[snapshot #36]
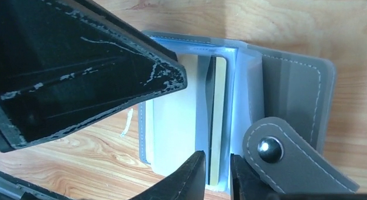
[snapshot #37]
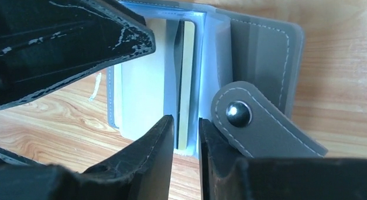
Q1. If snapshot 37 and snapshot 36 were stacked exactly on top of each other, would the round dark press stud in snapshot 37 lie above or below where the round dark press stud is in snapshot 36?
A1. above

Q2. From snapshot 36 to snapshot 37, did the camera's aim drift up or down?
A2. down

